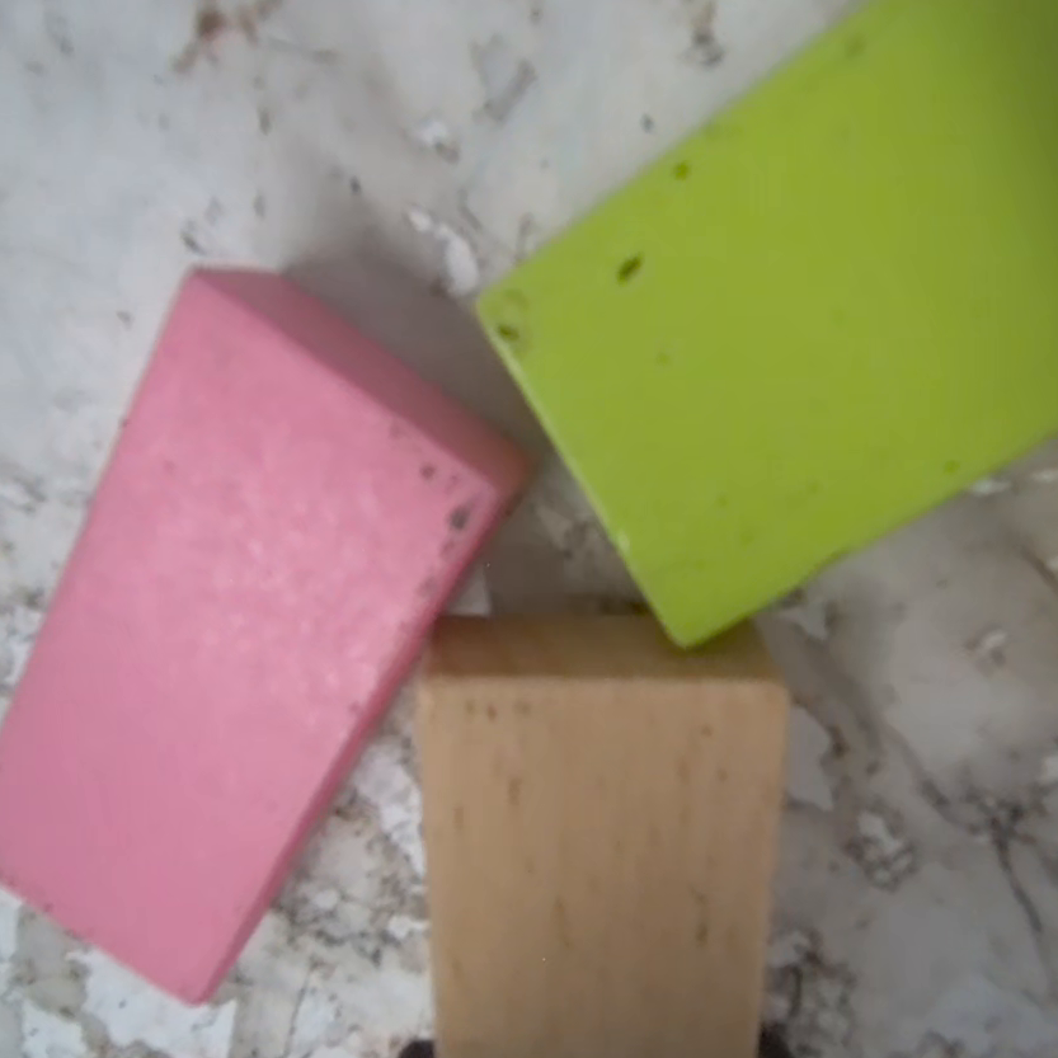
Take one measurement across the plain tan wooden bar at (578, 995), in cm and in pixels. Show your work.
Real size ≈ 2.8 cm
Edge pixels: (435, 995), (761, 995)
Size in the image = 761 - 435 = 326 px
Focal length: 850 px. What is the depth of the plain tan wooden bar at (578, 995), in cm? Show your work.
Distance = focal length · real size / size in the image = 850 · 2.8 / 326 = 7.3 cm
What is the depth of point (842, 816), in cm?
8.7
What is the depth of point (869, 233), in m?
0.057
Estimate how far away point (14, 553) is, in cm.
9.0
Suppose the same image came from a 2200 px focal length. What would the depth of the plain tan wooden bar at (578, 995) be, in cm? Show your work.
Distance = focal length · real size / size in the image = 2200 · 2.8 / 326 = 18.9 cm
